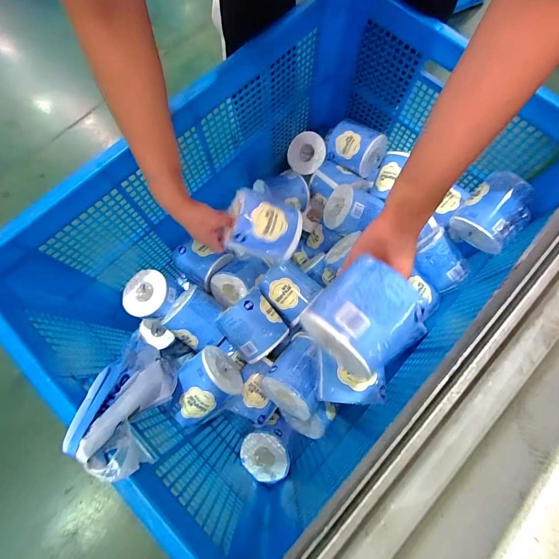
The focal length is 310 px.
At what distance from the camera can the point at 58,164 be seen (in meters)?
1.09

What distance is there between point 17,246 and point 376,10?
2.298 ft

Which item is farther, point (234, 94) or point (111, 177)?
point (234, 94)

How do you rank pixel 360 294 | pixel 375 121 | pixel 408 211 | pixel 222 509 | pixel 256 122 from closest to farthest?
pixel 360 294 < pixel 408 211 < pixel 222 509 < pixel 256 122 < pixel 375 121

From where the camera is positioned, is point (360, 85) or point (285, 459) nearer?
point (285, 459)

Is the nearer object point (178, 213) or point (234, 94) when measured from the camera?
point (178, 213)

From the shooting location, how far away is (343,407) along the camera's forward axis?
0.65 metres

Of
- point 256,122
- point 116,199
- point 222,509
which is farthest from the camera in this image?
point 256,122

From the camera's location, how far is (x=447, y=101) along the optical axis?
32.0cm

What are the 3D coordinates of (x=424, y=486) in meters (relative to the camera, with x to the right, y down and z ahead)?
(0.068, 0.096, 0.146)

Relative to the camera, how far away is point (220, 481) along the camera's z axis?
0.50 meters

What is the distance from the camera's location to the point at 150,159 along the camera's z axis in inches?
16.10

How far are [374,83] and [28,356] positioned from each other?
77.5 cm

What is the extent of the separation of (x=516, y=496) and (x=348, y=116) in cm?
82.8

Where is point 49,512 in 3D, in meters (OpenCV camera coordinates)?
(-0.556, 0.563, 0.761)

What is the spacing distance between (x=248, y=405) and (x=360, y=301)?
1.184 ft

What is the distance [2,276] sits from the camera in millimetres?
440

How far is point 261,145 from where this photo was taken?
0.71 m

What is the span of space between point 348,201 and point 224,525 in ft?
1.96

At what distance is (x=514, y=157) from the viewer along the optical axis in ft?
1.90

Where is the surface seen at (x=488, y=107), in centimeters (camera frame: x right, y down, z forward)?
(19.7, -16.2, 29.7)

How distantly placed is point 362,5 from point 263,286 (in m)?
0.55

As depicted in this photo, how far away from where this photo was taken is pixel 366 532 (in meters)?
0.15
